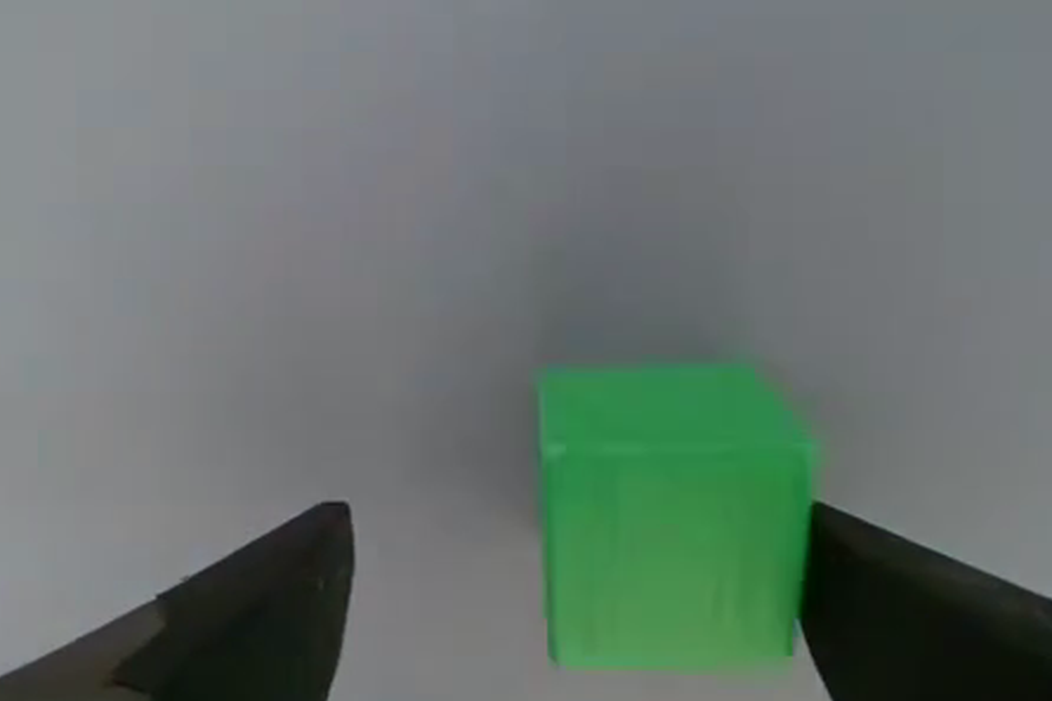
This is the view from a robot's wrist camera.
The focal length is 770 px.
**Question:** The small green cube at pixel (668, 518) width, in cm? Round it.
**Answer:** Around 3 centimetres, I'd say.

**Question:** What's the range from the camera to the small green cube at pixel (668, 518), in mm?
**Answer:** Estimated at 88 millimetres.

